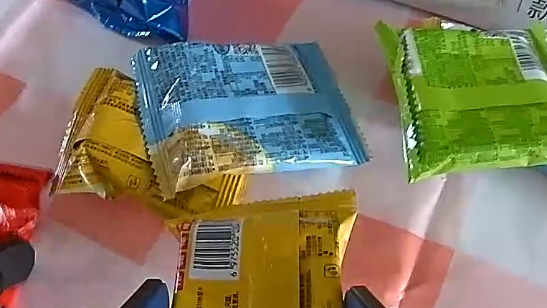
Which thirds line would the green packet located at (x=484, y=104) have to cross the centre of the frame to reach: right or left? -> left
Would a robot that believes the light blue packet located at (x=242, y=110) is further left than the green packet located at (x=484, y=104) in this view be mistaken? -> no
